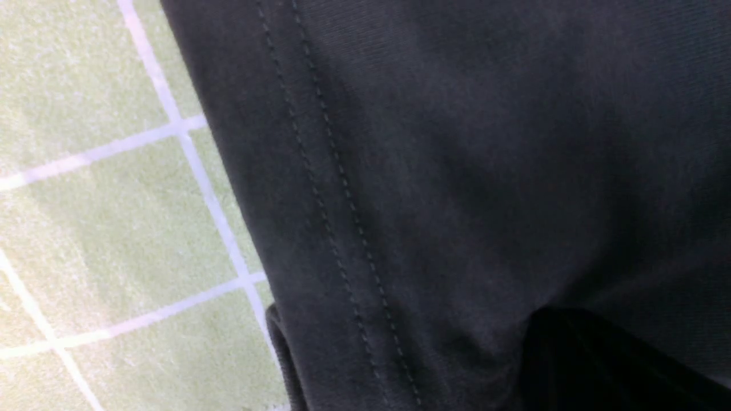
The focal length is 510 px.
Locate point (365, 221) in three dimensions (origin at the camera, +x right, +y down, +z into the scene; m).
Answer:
(0.000, 0.002, 0.099)

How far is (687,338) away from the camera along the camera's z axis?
0.356ft

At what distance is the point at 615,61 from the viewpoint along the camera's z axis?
0.10 m

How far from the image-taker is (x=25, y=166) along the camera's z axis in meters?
0.11

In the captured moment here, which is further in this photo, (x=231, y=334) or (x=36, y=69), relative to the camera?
(x=231, y=334)

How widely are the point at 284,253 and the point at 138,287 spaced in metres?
0.04

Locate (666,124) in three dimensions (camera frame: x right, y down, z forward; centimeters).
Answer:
(5.8, -1.7, 10.1)

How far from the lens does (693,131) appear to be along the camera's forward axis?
3.98 inches

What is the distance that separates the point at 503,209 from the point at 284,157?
4.4 cm

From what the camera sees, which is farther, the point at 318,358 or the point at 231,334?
the point at 231,334

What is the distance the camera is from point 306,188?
0.321 feet

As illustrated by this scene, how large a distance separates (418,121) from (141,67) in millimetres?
55

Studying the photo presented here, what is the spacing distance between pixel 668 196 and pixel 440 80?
5.2 cm

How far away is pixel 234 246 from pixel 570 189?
74 mm

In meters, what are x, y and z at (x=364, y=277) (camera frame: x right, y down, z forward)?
(-0.001, 0.013, 0.101)

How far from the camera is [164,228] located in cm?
11.5

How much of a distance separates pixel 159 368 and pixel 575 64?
0.12 m

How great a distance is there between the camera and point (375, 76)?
9.6 cm

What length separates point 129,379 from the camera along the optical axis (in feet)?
0.42

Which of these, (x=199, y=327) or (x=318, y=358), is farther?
(x=199, y=327)

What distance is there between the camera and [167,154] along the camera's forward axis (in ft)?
0.36
